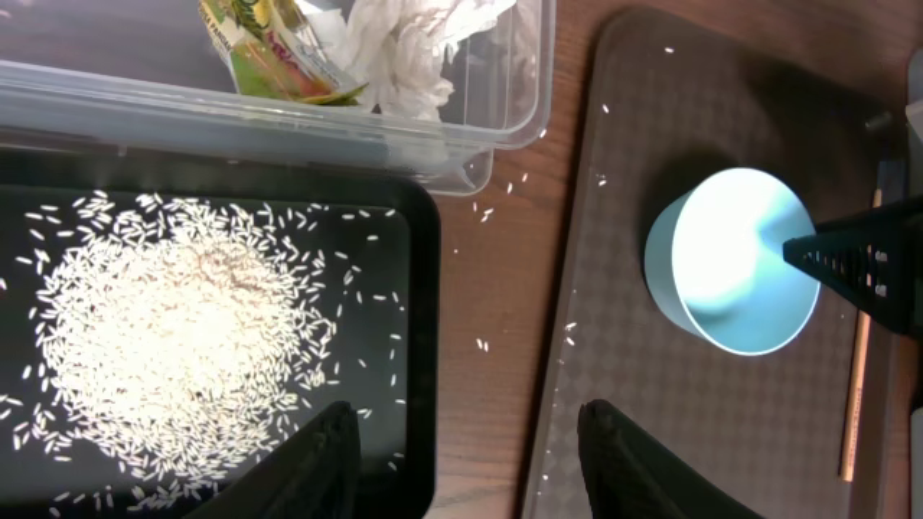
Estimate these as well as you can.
**To line the hand up with the black tray at [43, 178], how far left or right, and how far up or down in inches? A rough figure will do.**
8 inches to the left, 0 inches up.

**remaining gripper advance to the black tray at [43, 178] in inches? A rough figure will do.**
6 inches.

